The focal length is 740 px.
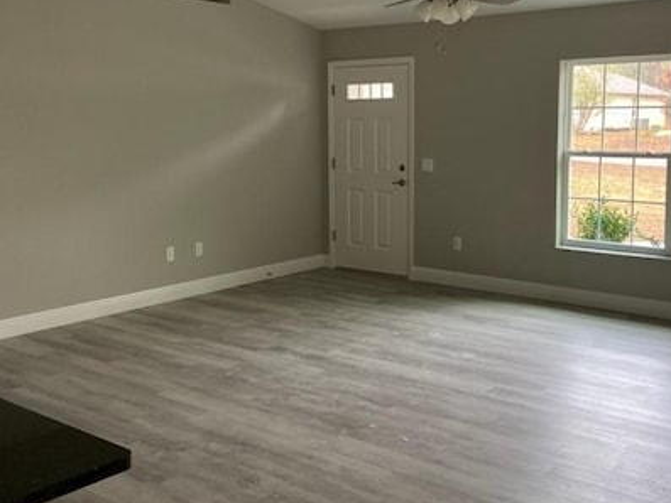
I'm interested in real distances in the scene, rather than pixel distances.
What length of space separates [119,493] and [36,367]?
1.86 m

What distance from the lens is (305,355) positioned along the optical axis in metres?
4.96

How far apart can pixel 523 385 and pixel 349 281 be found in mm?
3112

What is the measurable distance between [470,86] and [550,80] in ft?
2.52

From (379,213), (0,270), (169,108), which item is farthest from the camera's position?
(379,213)

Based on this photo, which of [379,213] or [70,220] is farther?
[379,213]

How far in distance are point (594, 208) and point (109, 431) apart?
167 inches

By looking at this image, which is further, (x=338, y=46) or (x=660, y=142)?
(x=338, y=46)

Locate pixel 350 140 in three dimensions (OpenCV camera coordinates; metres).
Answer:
(0.16, -1.15, 7.57)

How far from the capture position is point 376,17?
690 cm

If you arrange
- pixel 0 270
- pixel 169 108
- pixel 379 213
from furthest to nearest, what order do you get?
1. pixel 379 213
2. pixel 169 108
3. pixel 0 270

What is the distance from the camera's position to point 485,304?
6234 millimetres

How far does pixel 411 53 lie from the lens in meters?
6.92

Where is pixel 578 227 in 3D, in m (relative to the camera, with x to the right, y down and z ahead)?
(2.08, -0.21, 6.22)

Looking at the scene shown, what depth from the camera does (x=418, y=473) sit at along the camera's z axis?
10.8ft

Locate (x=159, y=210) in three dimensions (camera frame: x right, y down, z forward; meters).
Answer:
(-1.48, -0.36, 6.28)

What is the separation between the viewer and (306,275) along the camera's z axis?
7478mm

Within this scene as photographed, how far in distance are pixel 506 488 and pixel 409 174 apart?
14.4ft

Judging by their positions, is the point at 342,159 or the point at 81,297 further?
the point at 342,159

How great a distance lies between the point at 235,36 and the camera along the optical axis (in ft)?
22.0

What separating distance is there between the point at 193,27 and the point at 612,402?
14.8ft

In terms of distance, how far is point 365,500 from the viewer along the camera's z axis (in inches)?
121

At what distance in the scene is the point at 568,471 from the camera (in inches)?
129
